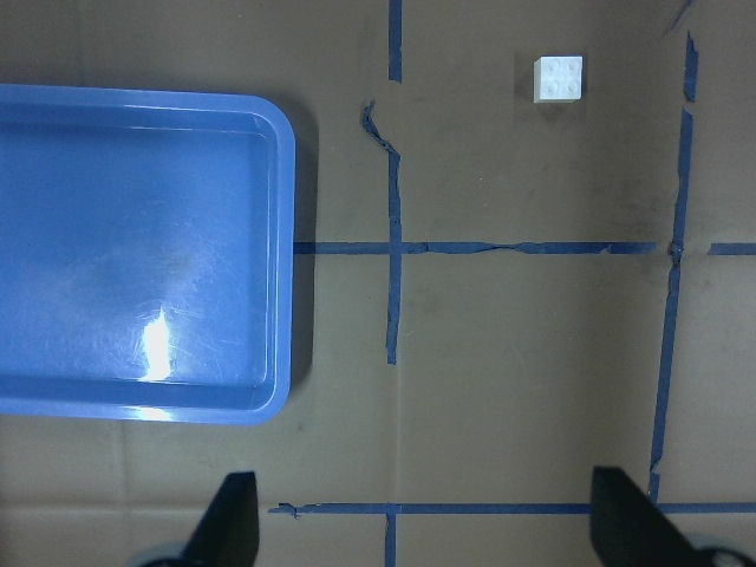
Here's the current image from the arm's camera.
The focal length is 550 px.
Determine the displacement, expressed in the gripper frame, that brings the fingertips to the block. Answer in cm. -> The block is 12.3 cm to the right, 18.7 cm up and 28.3 cm forward.
